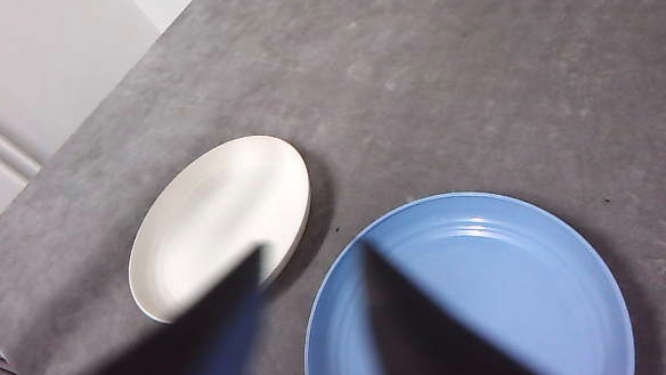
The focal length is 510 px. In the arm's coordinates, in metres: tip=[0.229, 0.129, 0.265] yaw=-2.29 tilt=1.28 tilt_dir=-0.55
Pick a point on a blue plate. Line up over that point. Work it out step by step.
Blue plate: at (510, 270)
Where the gripper would land: below the picture
Offset right in the picture ≈ 0.022 m
Offset up in the picture ≈ 0.127 m
Picture right, in the arm's axes = (cos(yaw), sin(yaw)) = (cos(-2.29), sin(-2.29)) = (-0.659, -0.752)
Picture up, in the arm's axes = (-sin(yaw), cos(yaw)) = (0.752, -0.659)
Move = offset right · picture right + offset up · picture up = 0.022 · (-0.659, -0.752) + 0.127 · (0.752, -0.659) = (0.081, -0.100) m
New position = tip + move = (0.229, 0.129) + (0.081, -0.100) = (0.310, 0.029) m
Distance to move = √(0.081² + (-0.100)²) = 0.129 m
Lined up already (within 0.02 m)? 0.129 ≥ 0.02, so no
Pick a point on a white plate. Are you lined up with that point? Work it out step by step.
White plate: at (238, 197)
Where the gripper would land: below the picture
Offset right in the picture ≈ -0.201 m
Offset up in the picture ≈ 0.276 m
Picture right, in the arm's axes = (cos(yaw), sin(yaw)) = (cos(-2.29), sin(-2.29)) = (-0.659, -0.752)
Picture up, in the arm's axes = (-sin(yaw), cos(yaw)) = (0.752, -0.659)
Move = offset right · picture right + offset up · picture up = -0.201 · (-0.659, -0.752) + 0.276 · (0.752, -0.659) = (0.340, -0.031) m
New position = tip + move = (0.229, 0.129) + (0.340, -0.031) = (0.569, 0.098) m
Distance to move = √(0.340² + (-0.031)²) = 0.341 m
Lined up (within 0.02 m)? 0.341 ≥ 0.02, so no
